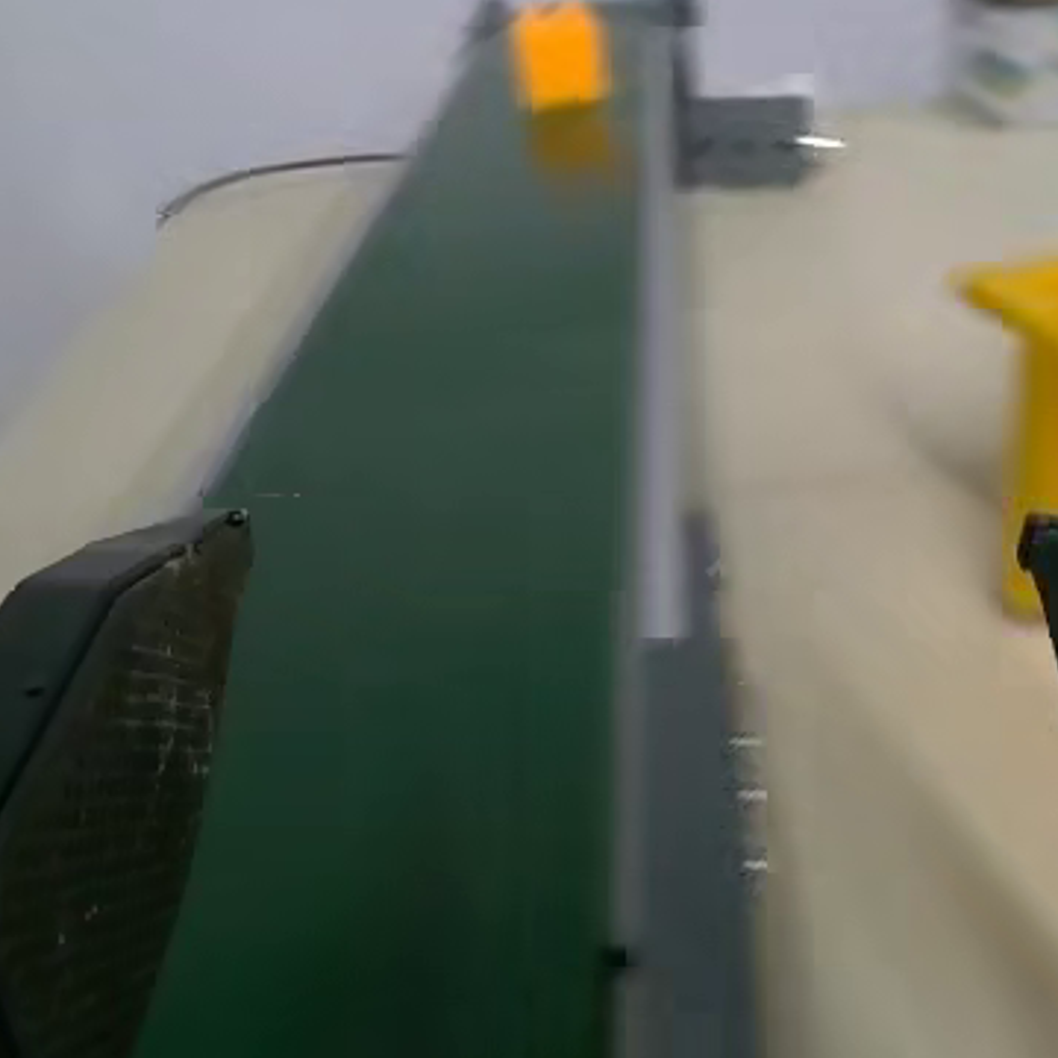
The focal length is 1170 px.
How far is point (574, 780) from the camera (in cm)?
14.4
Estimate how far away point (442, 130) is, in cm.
45.4
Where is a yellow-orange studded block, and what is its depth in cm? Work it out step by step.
Pixel: (562, 54)
Endpoints: (512, 61), (605, 49)
Size in the image = sqrt((605 - 512)**2 + (61 - 49)**2) = 94 px
Real size ~ 3.8 cm
Depth = focal length * real size / size in the image = 1170 * 3.8 / 94 = 47.3 cm
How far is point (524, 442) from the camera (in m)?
0.223
